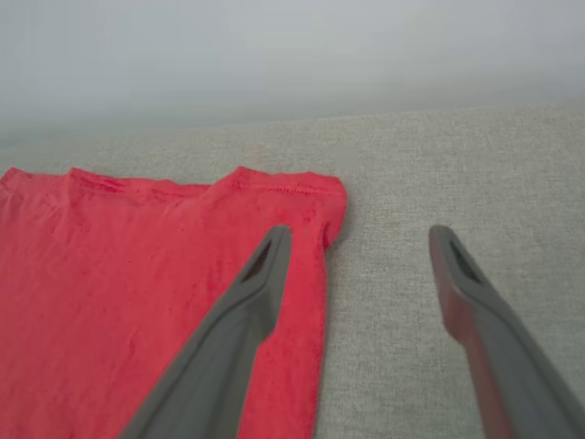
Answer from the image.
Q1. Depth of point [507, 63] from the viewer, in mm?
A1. 337mm

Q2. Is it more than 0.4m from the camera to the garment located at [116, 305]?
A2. No

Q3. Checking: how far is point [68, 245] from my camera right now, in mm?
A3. 280mm

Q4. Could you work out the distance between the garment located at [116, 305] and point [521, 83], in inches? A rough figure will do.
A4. 17in

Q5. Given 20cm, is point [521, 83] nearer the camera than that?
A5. No

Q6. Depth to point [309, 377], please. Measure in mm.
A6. 177mm

